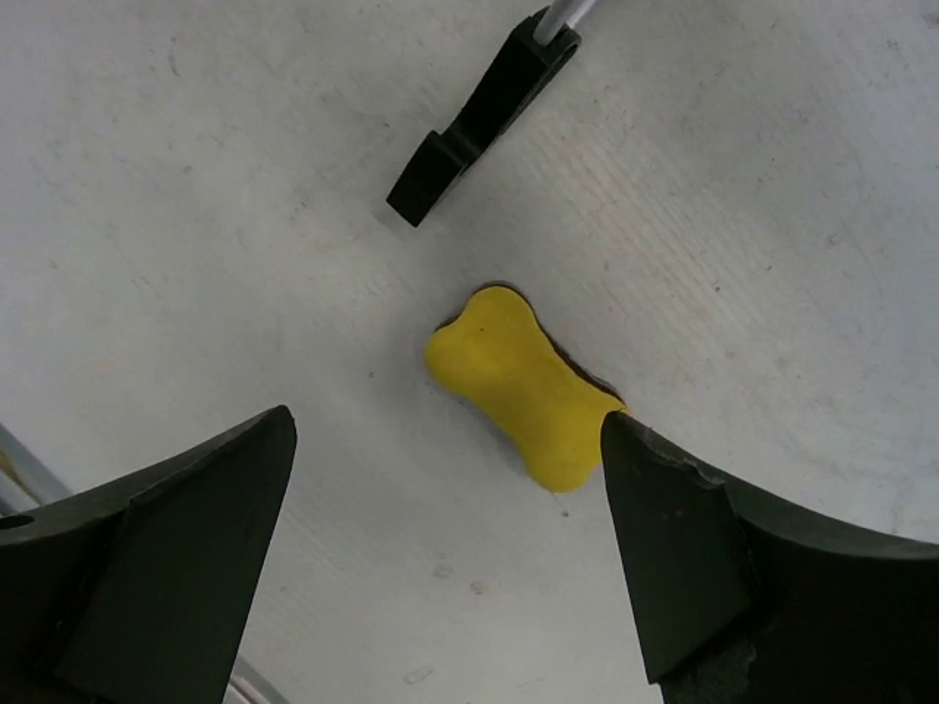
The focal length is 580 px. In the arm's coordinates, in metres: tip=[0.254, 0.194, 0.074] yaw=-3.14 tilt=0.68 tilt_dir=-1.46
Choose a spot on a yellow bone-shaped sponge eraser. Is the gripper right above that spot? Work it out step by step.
Yellow bone-shaped sponge eraser: at (493, 355)
Spot straight below the gripper: (462, 383)
Offset right in the picture ≈ 0.010 m
Offset up in the picture ≈ 0.010 m
Picture right, in the arm's axes = (cos(yaw), sin(yaw)) = (cos(-3.14), sin(-3.14)) = (-1.000, -0.002)
Picture up, in the arm's axes = (-sin(yaw), cos(yaw)) = (0.002, -1.000)
Move = offset right * picture right + offset up * picture up = 0.010 * (-1.000, -0.002) + 0.010 * (0.002, -1.000) = (-0.010, -0.010) m
Target = tip + move = (0.254, 0.194) + (-0.010, -0.010) = (0.244, 0.184) m
Length of the move = sqrt((-0.010)^2 + (-0.010)^2) = 0.014 m
Lined up (within 0.02 m)? 0.014 < 0.02, so yes
